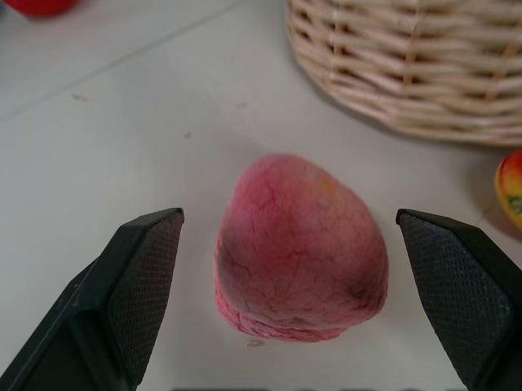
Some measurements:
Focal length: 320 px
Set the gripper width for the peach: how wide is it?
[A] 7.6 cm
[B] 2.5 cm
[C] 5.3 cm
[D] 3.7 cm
[C]
